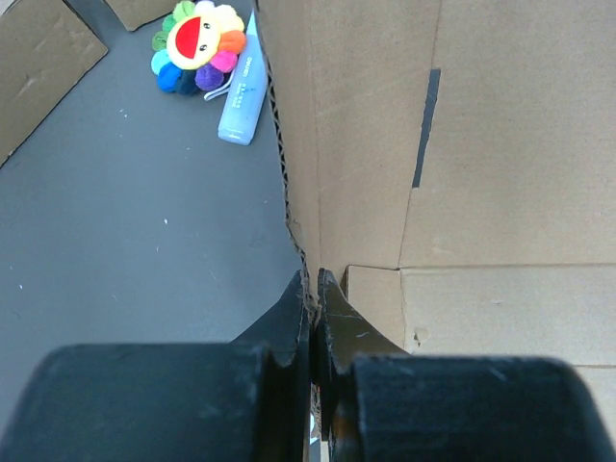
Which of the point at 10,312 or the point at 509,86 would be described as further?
the point at 10,312

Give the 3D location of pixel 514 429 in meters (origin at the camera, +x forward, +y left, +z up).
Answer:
(0.029, -0.016, -0.016)

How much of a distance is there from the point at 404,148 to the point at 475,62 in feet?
0.14

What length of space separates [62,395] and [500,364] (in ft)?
0.12

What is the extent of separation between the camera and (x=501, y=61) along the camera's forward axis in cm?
14.5

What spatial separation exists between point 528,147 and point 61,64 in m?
0.29

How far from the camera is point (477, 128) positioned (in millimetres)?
166

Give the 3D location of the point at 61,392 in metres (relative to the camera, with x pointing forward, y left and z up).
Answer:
(0.032, 0.022, -0.014)

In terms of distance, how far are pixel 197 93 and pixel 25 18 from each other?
103 millimetres

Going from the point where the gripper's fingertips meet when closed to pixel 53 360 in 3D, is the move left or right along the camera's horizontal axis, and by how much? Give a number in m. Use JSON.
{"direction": "left", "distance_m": 0.025}

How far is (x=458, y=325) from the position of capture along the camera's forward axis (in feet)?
0.72

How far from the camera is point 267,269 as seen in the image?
23.9 centimetres

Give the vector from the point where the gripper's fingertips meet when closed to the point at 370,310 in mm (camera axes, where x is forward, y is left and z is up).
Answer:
(64, -31, -25)

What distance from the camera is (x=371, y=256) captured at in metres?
0.20

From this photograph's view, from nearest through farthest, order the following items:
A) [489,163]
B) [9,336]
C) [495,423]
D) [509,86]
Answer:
[495,423], [509,86], [489,163], [9,336]

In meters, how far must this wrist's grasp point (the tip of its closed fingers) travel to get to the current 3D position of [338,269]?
0.05

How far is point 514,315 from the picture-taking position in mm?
215

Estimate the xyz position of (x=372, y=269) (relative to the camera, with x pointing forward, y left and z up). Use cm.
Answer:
(21.1, -3.3, -2.2)

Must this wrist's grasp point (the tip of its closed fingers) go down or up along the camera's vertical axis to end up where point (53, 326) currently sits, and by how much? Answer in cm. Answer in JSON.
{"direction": "down", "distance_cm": 4.2}

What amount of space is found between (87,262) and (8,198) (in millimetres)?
76

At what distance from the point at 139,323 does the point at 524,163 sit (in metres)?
0.24

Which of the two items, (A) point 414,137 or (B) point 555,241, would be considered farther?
(B) point 555,241

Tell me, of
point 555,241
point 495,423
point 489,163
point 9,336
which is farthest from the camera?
point 9,336

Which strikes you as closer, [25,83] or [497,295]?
[497,295]

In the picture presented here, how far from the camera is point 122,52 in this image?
10.70 inches

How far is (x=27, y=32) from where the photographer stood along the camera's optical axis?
0.739ft

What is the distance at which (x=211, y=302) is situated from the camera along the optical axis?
238 mm
